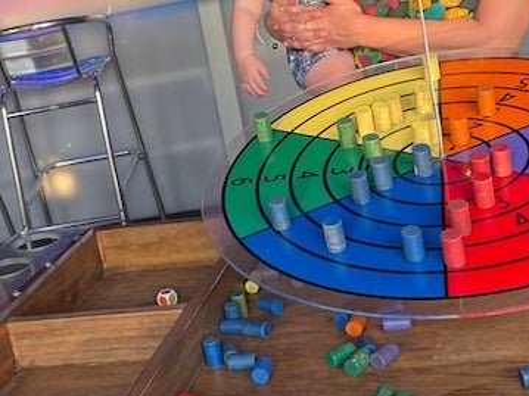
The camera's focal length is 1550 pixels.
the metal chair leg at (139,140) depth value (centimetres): 370
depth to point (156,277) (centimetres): 211
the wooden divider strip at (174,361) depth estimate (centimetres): 180
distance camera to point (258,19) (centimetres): 228
